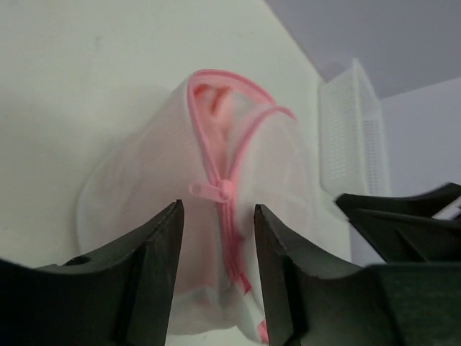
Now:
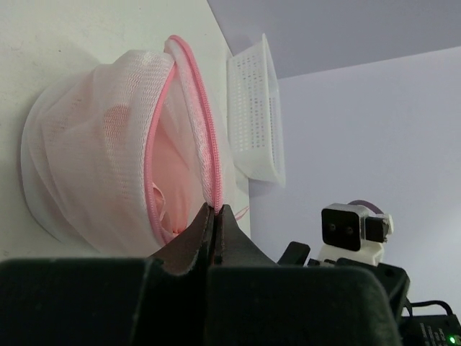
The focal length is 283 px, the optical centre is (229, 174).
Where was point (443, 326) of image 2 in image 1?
moved
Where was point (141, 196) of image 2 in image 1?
moved
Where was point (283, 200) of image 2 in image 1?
hidden
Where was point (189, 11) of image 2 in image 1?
[273, 55]
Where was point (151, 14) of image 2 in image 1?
[235, 67]
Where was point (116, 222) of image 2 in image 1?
hidden
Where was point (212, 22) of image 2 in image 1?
[301, 57]
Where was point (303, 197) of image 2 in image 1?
hidden
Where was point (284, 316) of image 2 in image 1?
on the gripper
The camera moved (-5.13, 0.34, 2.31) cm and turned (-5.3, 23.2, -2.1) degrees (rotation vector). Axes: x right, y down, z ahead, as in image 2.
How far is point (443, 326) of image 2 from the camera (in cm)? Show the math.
Match in image 1: it moved, so can't triangulate
Depth ≈ 24.6 cm
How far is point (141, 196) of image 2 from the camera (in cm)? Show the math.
Match in image 1: it moved, so can't triangulate
Depth ≈ 13.1 cm
